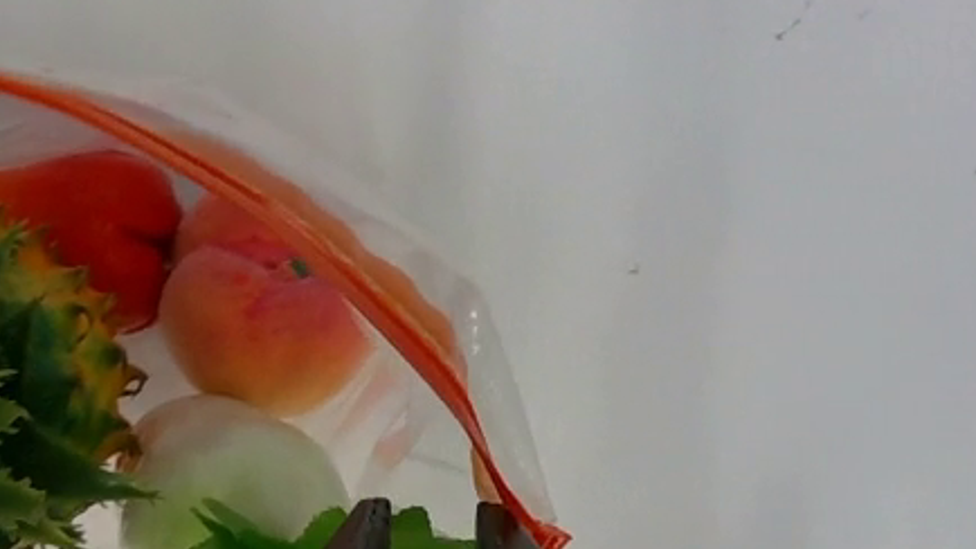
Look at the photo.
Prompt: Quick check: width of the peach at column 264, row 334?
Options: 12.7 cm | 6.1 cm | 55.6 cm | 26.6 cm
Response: 6.1 cm

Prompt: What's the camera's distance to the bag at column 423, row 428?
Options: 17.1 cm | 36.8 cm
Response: 36.8 cm

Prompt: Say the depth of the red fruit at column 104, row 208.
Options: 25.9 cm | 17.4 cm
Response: 25.9 cm

